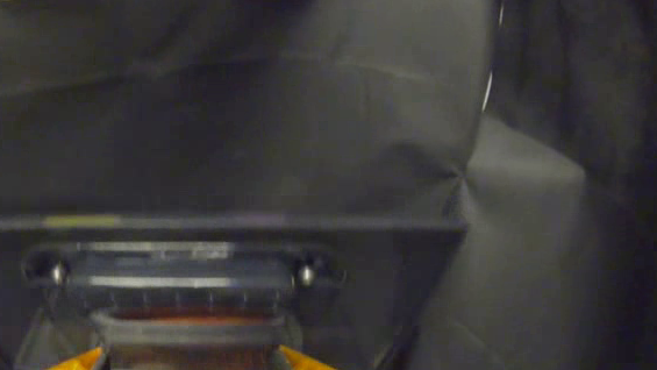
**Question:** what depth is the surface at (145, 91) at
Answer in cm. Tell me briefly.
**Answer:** Close to 45.2cm.

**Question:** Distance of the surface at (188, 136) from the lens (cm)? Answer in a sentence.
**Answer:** The camera is 51.6cm from the surface at (188, 136).

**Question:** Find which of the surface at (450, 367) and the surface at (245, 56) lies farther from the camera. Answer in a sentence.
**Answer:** The surface at (450, 367) is further.

